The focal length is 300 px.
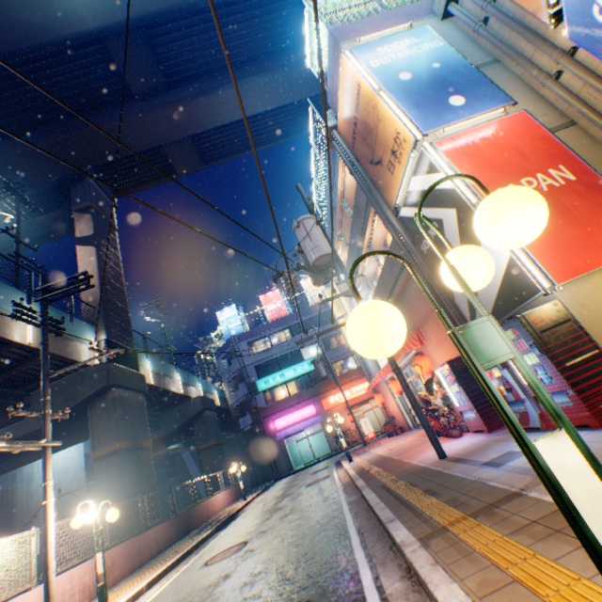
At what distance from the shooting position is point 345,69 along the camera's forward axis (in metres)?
9.39

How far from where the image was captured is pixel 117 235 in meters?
23.8

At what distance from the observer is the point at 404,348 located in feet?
37.8

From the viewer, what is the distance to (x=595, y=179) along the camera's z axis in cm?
658

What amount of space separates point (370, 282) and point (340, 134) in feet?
28.7

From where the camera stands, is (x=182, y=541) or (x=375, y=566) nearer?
(x=375, y=566)

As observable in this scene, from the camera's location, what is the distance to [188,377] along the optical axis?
95.6 feet

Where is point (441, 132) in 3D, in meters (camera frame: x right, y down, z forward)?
(3.47, -4.17, 7.43)

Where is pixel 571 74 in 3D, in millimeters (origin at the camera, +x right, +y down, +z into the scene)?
(6135, -5132, 6828)

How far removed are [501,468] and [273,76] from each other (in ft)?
83.3

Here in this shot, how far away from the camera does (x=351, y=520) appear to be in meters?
6.48

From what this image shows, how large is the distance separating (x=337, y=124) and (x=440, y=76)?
13.5 ft

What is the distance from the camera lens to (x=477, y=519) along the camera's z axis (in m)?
3.59

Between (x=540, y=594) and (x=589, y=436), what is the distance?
3760mm

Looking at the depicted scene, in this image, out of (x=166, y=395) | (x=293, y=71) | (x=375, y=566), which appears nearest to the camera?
(x=375, y=566)

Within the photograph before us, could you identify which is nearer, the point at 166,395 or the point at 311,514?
the point at 311,514

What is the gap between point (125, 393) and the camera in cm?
1675

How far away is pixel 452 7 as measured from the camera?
898 centimetres

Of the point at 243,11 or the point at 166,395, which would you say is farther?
the point at 166,395

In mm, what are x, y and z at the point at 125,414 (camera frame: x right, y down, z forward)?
(-9343, 6037, 16031)

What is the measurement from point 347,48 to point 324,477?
59.9 ft

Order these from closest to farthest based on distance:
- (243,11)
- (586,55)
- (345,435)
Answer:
(586,55)
(243,11)
(345,435)

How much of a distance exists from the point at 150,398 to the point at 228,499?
10055mm
